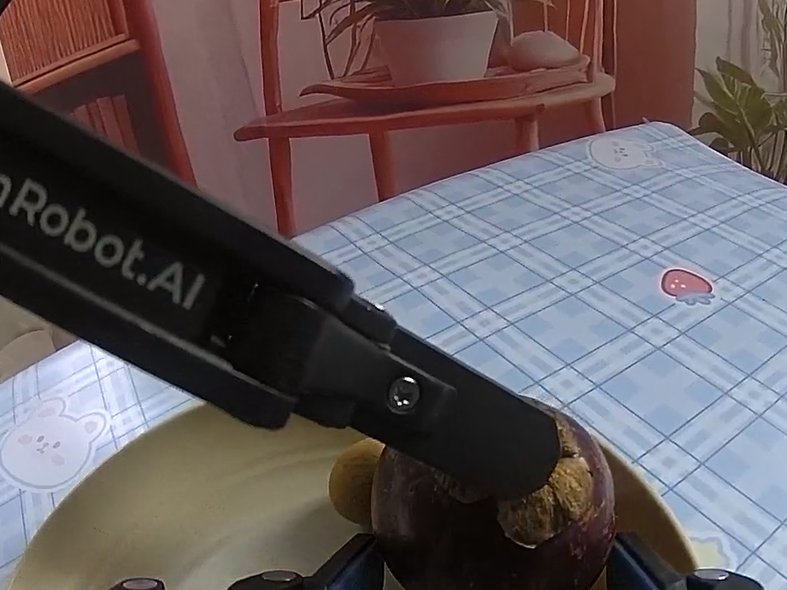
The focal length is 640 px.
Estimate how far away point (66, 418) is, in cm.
25.2
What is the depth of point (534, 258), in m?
0.313
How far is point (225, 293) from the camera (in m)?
0.064
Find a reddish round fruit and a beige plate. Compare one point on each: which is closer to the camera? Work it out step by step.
Reddish round fruit: at (478, 558), depth ≈ 11.8 cm
Beige plate: at (208, 501), depth ≈ 19.3 cm
Depths: 11.8 < 19.3
Closer: reddish round fruit
